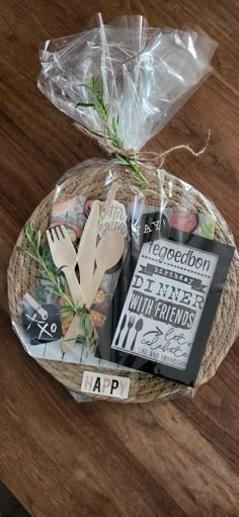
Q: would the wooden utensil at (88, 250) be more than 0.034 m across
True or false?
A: False
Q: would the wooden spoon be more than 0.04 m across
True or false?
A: False
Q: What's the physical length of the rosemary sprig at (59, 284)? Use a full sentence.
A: The actual length of the rosemary sprig at (59, 284) is close to 0.18 m.
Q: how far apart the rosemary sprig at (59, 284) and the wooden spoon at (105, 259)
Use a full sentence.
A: The wooden spoon at (105, 259) lies at a distance from the rosemary sprig at (59, 284) of about 0.07 m.
